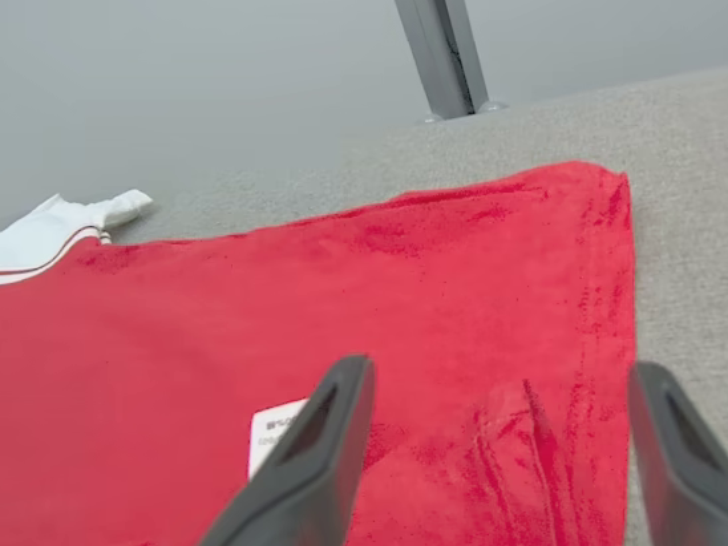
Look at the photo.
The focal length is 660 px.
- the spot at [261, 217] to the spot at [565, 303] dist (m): 0.19
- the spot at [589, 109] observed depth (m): 0.36
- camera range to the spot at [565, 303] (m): 0.21
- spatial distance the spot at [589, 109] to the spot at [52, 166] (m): 0.72
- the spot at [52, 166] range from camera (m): 0.88
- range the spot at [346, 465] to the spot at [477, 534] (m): 0.07
